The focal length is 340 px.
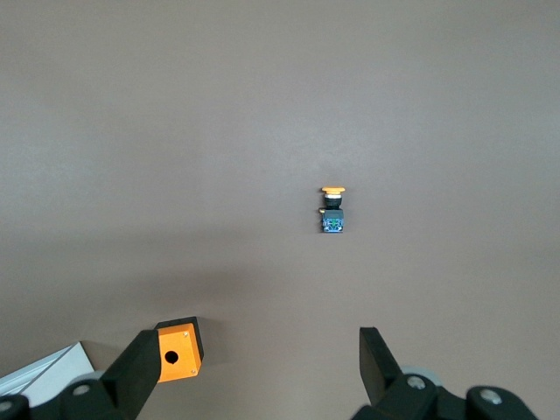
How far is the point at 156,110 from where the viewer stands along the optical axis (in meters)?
0.574

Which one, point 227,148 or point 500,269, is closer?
point 227,148

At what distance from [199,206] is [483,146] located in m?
0.517

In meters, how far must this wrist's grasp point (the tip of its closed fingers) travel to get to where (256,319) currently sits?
0.474

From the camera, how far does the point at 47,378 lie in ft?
1.634

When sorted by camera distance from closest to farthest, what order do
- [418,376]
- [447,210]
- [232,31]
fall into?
1. [418,376]
2. [232,31]
3. [447,210]

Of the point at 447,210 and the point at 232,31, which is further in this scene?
the point at 447,210

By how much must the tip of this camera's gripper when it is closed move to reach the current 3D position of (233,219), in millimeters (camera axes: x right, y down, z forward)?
(-75, -46, 433)

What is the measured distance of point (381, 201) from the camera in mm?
604

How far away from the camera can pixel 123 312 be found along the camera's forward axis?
604 millimetres

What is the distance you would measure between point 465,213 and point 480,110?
0.183 m

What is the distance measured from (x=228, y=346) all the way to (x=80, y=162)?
41.7cm

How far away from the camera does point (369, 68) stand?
580 mm

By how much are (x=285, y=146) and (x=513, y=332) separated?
55.5cm

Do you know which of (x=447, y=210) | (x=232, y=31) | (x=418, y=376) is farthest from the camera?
(x=447, y=210)

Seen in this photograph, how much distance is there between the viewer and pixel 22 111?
565 mm

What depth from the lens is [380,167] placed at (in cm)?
59.8

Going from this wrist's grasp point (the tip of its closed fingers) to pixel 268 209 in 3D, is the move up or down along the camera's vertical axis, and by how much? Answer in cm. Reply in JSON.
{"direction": "up", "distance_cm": 6.3}

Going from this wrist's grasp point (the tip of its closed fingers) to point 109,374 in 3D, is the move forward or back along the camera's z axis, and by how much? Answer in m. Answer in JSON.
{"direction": "back", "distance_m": 0.048}

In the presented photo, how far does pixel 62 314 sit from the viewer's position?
600 millimetres

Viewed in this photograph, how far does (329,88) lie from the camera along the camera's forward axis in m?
0.581

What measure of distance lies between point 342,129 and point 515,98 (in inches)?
12.41

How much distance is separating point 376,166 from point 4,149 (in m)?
0.639

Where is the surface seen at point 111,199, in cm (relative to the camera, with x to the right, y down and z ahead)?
(-29.6, -2.1, 58.5)

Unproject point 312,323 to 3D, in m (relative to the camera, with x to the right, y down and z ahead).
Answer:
(0.057, 0.205, 0.621)

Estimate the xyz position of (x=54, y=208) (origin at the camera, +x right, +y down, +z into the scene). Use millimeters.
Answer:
(-395, -5, 583)
